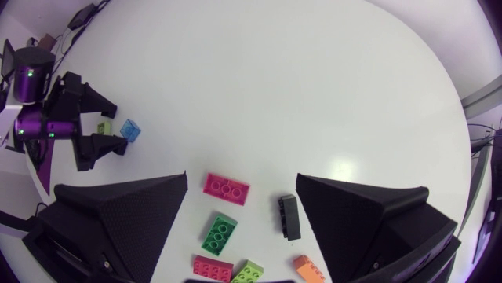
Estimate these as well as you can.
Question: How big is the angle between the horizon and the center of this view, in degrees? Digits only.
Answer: 79

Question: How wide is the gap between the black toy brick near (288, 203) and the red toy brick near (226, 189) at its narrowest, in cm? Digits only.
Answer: 4

